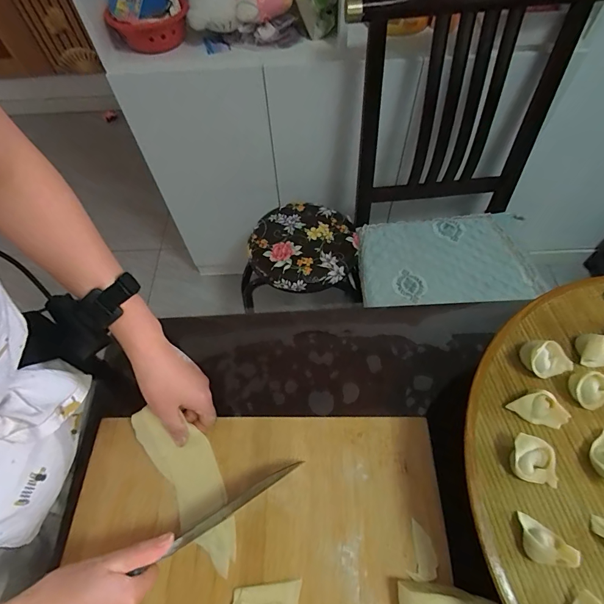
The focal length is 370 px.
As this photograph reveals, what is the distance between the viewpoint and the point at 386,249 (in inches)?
41.22

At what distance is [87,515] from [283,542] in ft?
0.715

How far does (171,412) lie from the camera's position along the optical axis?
1.360 feet

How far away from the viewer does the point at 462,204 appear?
1.070 metres

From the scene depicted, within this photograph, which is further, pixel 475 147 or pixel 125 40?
pixel 475 147

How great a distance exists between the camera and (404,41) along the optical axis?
83.1cm

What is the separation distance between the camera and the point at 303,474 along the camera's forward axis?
42.6 centimetres

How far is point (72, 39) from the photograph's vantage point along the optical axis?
1955 millimetres

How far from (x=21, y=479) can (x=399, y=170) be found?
1000mm

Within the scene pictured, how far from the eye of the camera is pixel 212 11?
2.661ft

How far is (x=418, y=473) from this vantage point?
426mm

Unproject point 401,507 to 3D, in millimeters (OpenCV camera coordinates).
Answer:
(109, 224, 408)

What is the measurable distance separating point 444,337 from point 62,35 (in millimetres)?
2477

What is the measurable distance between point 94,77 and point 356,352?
240.4 centimetres

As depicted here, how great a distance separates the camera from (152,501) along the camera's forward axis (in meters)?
0.426

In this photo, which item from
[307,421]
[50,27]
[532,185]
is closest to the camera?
[307,421]

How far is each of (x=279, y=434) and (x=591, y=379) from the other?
1.070ft

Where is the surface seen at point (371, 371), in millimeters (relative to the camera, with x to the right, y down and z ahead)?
(95, 96, 514)

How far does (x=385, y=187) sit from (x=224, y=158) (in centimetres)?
45.3

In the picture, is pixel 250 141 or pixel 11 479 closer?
pixel 11 479

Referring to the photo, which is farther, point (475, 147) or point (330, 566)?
point (475, 147)

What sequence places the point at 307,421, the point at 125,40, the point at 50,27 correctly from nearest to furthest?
the point at 307,421, the point at 125,40, the point at 50,27

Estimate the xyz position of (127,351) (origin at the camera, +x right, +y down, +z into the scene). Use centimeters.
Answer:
(-17.9, 5.0, 38.2)
